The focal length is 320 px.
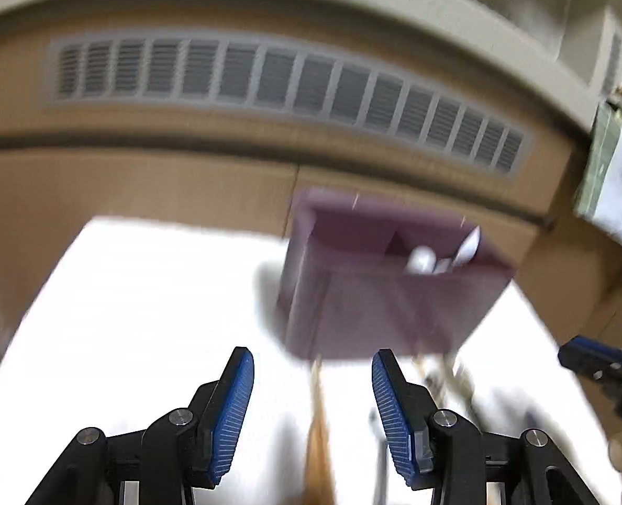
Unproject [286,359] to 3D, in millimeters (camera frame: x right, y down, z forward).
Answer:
(-19, 83, 240)

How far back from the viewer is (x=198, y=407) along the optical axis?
0.255 feet

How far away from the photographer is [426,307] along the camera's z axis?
0.736 ft

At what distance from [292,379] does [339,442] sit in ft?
0.196

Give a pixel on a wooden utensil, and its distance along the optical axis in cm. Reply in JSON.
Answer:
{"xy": [321, 482], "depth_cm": 16.0}

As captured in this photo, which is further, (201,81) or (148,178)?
(148,178)

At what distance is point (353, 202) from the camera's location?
255 millimetres

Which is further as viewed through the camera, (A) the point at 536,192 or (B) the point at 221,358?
(A) the point at 536,192

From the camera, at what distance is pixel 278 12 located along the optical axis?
24.0 centimetres

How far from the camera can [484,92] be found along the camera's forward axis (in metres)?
0.302

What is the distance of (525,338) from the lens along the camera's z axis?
1.068 feet

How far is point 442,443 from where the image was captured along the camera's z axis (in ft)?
0.215

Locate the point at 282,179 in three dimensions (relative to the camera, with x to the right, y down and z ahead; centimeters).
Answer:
(-3.1, -7.9, 34.2)

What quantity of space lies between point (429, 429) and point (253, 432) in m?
0.150

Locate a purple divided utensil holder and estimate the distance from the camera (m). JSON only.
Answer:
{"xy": [389, 289], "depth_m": 0.204}

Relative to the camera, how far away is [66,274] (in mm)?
243

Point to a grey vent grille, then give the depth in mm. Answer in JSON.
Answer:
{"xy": [288, 85], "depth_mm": 282}

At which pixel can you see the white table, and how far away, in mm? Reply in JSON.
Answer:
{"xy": [142, 314], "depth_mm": 237}

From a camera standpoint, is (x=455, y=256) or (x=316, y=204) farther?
(x=455, y=256)

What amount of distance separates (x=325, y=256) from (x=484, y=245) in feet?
0.576

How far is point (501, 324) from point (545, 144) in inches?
10.17
